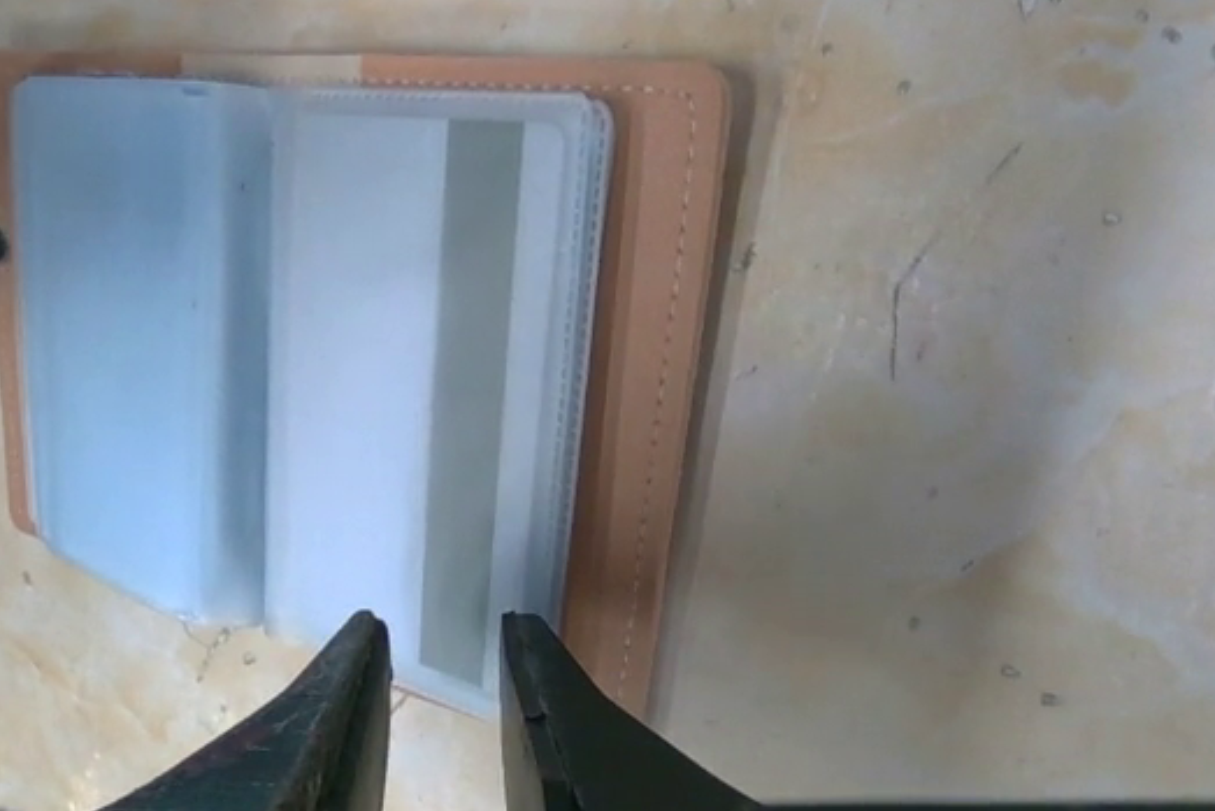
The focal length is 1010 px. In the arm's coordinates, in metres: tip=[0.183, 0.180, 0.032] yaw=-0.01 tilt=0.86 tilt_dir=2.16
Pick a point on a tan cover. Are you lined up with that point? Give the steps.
Tan cover: pixel (660, 96)
Where the gripper would land, going straight down: (487, 611)
Error right in the picture ≈ 0.023 m
Error up in the picture ≈ 0.076 m
Picture right, in the arm's axes = (cos(yaw), sin(yaw)) = (cos(-0.01), sin(-0.01)) = (1.000, -0.010)
Picture up, in the arm's axes = (-sin(yaw), cos(yaw)) = (0.010, 1.000)
Move = error right * picture right + error up * picture up = 0.023 * (1.000, -0.010) + 0.076 * (0.010, 1.000) = (0.024, 0.076) m
Goal = tip + move = (0.183, 0.180) + (0.024, 0.076) = (0.207, 0.256) m
Length of the move = sqrt(0.024^2 + 0.076^2) = 0.080 m
Lined up (within 0.02 m)? 0.080 >= 0.02, so no
